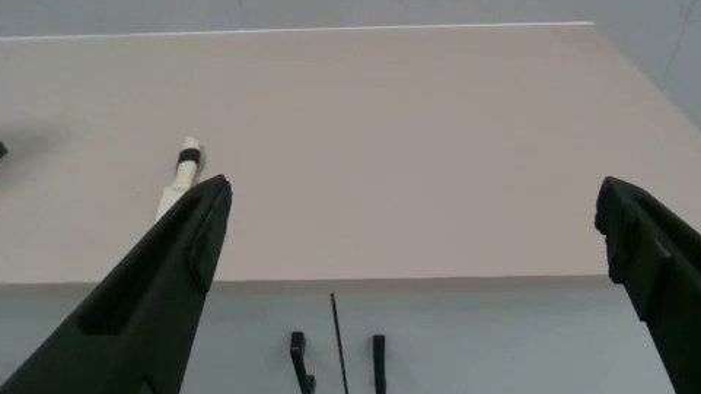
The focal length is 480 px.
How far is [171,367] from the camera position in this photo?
8.9 centimetres

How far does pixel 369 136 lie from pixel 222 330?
25.4 cm

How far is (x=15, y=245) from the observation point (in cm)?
43.4

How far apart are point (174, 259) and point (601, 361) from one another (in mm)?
509

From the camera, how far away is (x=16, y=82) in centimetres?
68.1

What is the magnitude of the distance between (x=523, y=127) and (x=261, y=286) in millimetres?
348

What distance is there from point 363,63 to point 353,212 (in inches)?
12.96

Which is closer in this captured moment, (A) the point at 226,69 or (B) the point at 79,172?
(B) the point at 79,172

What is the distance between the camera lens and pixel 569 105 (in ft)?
1.903

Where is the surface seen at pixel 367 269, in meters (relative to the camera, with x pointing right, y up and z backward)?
(0.015, -0.061, -0.397)

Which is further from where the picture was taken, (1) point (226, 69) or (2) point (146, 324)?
(1) point (226, 69)

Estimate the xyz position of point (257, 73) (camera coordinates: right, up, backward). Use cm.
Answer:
(-12.8, 17.1, -67.2)

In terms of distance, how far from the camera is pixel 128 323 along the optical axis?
0.264 feet

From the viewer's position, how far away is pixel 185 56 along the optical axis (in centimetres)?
72.6

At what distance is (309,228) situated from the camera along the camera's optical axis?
0.426 metres

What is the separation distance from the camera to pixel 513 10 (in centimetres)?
80.3

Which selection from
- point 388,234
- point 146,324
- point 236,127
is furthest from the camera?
point 236,127

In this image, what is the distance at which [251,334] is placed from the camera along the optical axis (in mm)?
468

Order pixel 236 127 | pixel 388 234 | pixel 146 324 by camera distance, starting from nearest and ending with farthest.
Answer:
pixel 146 324 < pixel 388 234 < pixel 236 127

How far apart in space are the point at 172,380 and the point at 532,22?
87.0cm

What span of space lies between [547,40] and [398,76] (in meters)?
0.285

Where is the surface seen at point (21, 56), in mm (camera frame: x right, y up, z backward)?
(-496, 213, -751)

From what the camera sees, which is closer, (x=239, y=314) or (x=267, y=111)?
(x=239, y=314)
